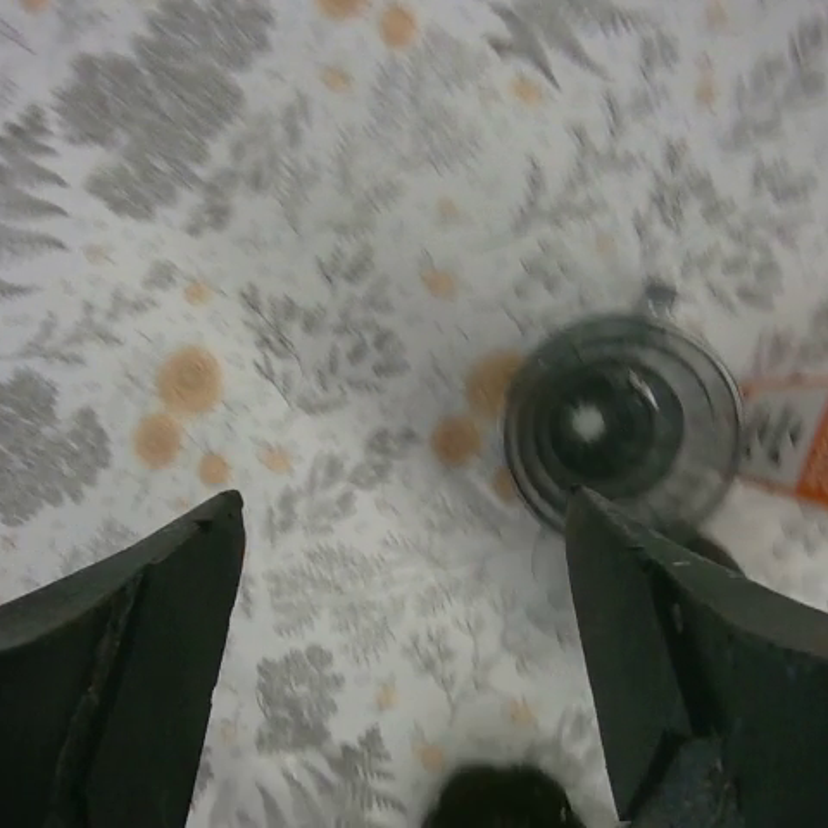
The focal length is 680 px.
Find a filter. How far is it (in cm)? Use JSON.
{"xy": [625, 409], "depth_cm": 32.6}
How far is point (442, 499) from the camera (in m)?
0.39
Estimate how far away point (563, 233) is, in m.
0.38
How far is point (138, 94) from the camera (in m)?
0.40
